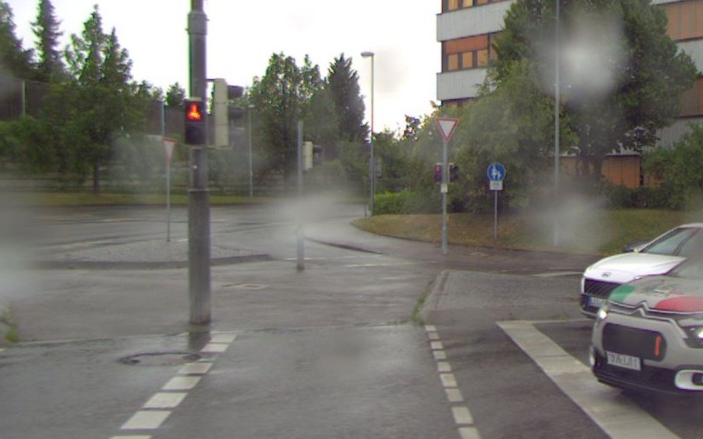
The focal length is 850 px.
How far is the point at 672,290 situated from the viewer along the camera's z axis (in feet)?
20.6

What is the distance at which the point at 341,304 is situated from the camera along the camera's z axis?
12671 mm

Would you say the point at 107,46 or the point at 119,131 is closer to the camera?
the point at 107,46

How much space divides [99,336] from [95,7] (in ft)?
167

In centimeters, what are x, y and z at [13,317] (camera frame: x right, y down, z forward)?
(-399, 113, 1100)

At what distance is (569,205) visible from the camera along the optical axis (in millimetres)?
28593

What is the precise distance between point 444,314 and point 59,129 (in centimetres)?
4784

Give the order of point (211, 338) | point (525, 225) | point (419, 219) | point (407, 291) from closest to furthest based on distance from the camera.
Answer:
point (211, 338), point (407, 291), point (525, 225), point (419, 219)

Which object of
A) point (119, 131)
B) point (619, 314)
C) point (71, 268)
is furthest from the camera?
point (119, 131)

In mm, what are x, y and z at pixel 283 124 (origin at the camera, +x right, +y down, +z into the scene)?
(-6040, -8463, 80492)

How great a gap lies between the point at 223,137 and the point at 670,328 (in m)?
7.00

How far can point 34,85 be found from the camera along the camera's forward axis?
59623 millimetres

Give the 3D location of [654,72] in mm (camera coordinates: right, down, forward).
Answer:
(11131, -5192, 29851)

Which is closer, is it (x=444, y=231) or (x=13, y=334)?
(x=13, y=334)

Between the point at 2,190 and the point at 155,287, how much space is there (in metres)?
38.7

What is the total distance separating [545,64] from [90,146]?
115 feet

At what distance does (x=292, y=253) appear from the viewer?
19972 mm

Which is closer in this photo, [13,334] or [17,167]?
[13,334]

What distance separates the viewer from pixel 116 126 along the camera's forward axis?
5672 cm

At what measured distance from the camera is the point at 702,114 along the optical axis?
28.5 m

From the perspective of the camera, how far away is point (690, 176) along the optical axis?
28.0m

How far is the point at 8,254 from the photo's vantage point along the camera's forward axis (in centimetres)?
1820

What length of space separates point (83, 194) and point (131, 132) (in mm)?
12742
